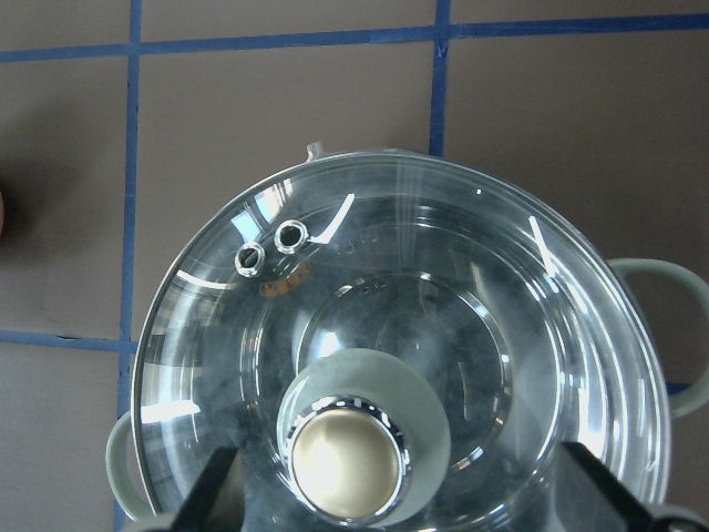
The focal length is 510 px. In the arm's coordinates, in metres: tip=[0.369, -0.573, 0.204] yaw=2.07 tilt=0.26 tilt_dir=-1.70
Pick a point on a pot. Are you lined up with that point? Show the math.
Pot: at (388, 309)
Where the gripper would land: (399, 446)
Error right in the image ≈ -0.025 m
Error up in the image ≈ 0.041 m
Image right, in the arm's axes = (cos(yaw), sin(yaw)) = (cos(2.07), sin(2.07)) = (-0.479, 0.878)
Image up, in the arm's axes = (-sin(yaw), cos(yaw)) = (-0.878, -0.479)
Move = error right · image right + error up · image up = -0.025 · (-0.479, 0.878) + 0.041 · (-0.878, -0.479) = (-0.024, -0.042) m
Goal = tip + move = (0.369, -0.573) + (-0.024, -0.042) = (0.345, -0.615) m
Distance to move = √((-0.024)² + (-0.042)²) = 0.048 m
Lined up (within 0.02 m)? 0.048 ≥ 0.02, so no
